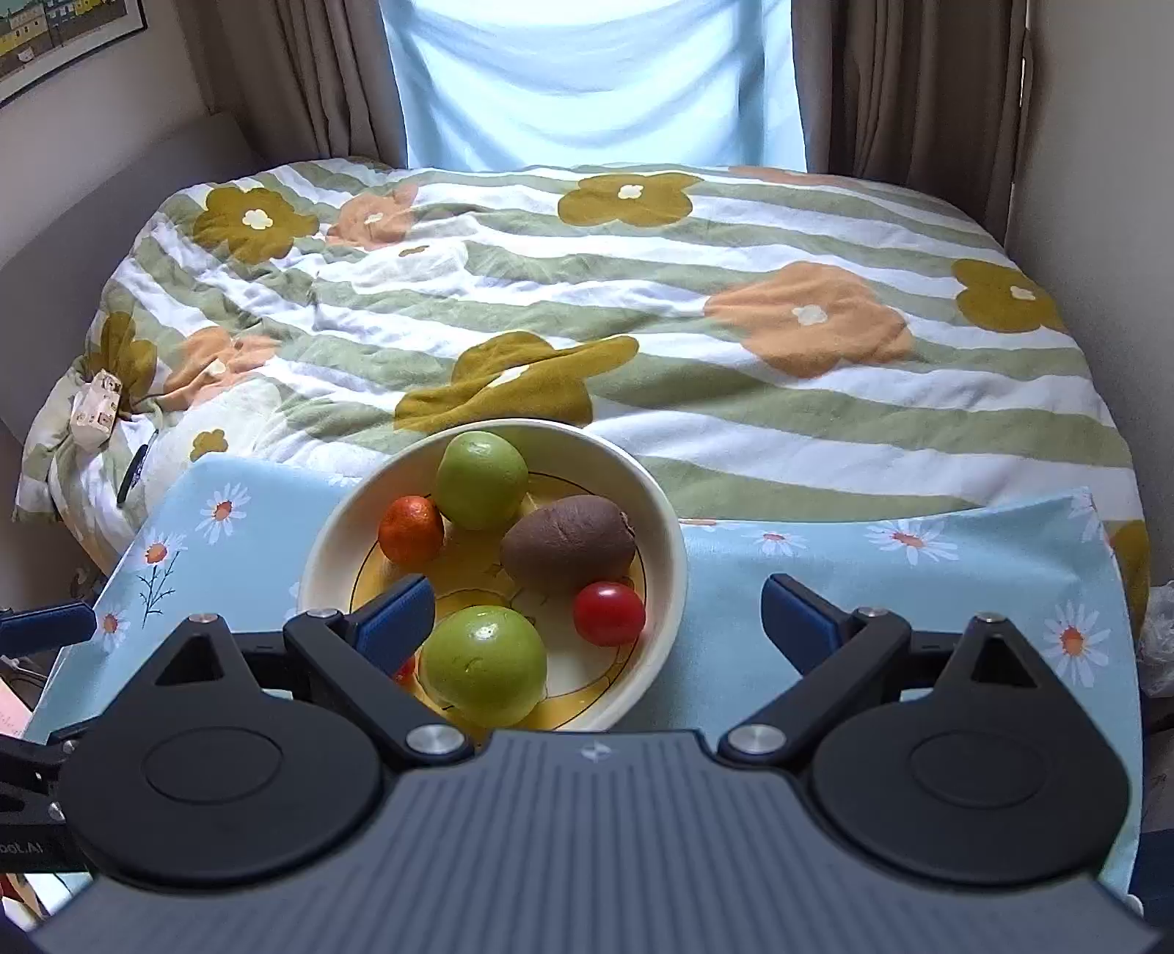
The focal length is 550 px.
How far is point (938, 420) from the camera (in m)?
0.535
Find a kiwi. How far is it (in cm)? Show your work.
Position in the image: (577, 541)
Opposite edges: (501, 564), (630, 527)
Apparent span = √((630 - 501)² + (564 - 527)²) = 134 px
Physical span ≈ 6.5 cm
Depth = focal length × physical span / apparent span = 550 × 6.5 / 134 = 26.7 cm
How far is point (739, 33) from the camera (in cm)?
102.4
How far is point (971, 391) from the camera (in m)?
0.546
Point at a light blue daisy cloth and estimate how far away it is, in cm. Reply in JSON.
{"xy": [226, 544], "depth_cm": 32.4}
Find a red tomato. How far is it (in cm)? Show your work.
Position in the image: (609, 610)
Opposite edges: (573, 614), (645, 614)
Apparent span = 645 - 573 = 72 px
Physical span ≈ 3.2 cm
Depth = focal length × physical span / apparent span = 550 × 3.2 / 72 = 24.4 cm
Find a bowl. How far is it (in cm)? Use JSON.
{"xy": [593, 684], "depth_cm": 23.6}
